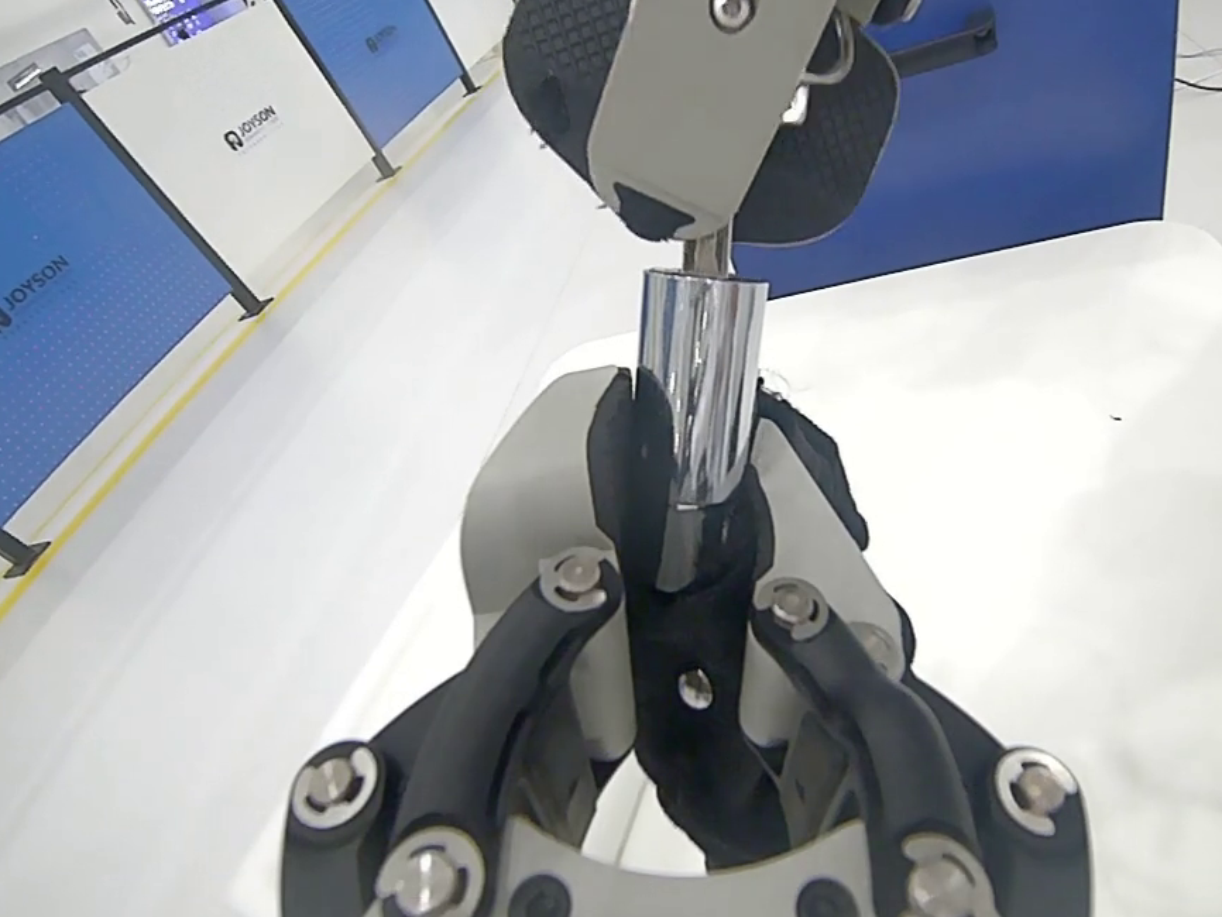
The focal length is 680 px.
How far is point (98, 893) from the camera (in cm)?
114.7
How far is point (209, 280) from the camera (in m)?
2.985
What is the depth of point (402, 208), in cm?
356.2
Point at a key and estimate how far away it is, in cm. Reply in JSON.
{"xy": [710, 246], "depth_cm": 10.2}
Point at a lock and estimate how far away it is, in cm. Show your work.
Pixel: (700, 390)
Edges: (686, 510), (707, 273)
Span in pixels = sqrt((707 - 686)^2 + (510 - 273)^2) = 238 px
Real span ≈ 3.6 cm
Distance from the camera = focal length * real span / span in pixels = 680 * 3.6 / 238 = 10.3 cm
